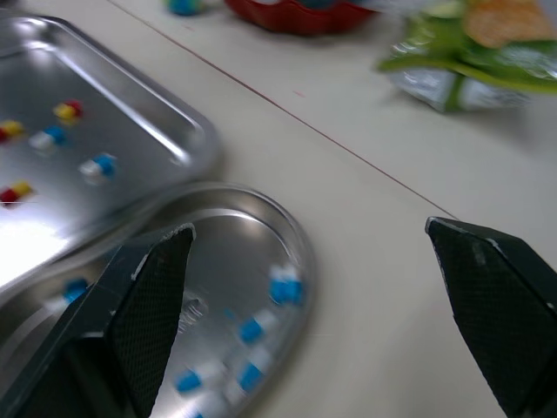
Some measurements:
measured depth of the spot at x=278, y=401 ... 15.2 cm
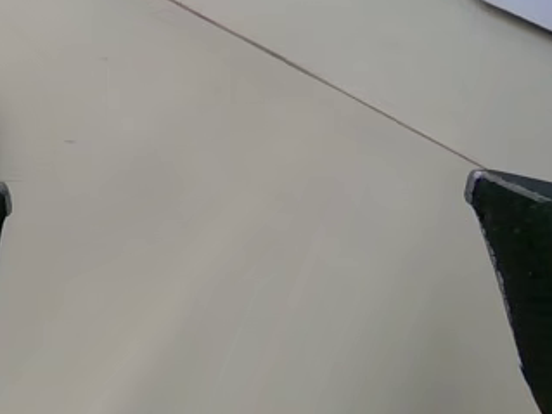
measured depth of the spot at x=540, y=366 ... 9.0 cm
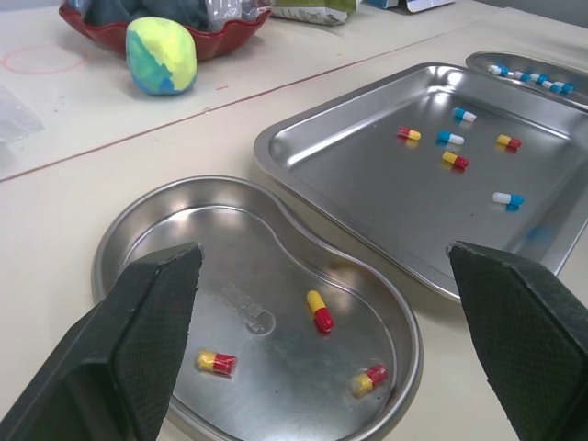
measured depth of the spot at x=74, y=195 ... 24.2 cm
